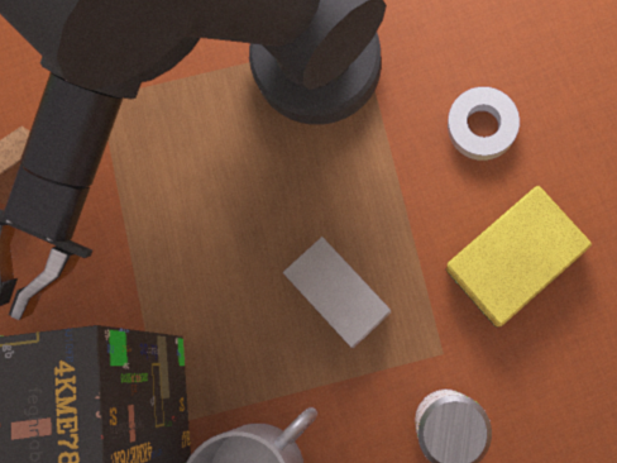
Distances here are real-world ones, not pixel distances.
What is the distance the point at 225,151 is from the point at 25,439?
322 mm

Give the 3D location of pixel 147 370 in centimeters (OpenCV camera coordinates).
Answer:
(-12.0, 10.4, 62.2)

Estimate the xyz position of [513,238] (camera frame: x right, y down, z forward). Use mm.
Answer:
(178, 6, 678)

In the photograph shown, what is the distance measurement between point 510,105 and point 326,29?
0.219 m

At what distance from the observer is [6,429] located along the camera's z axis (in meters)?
0.529

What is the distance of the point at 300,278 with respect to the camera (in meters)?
0.696

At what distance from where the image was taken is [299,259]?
699mm

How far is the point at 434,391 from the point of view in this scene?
0.697 metres

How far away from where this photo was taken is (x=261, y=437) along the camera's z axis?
623 mm

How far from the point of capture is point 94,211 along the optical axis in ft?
2.494

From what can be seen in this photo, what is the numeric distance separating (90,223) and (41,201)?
0.127 meters

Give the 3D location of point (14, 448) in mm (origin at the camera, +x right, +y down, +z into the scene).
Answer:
(-181, 135, 526)

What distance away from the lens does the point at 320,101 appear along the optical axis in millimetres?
716

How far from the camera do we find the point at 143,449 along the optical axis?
23.34 inches

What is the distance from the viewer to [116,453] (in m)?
0.541
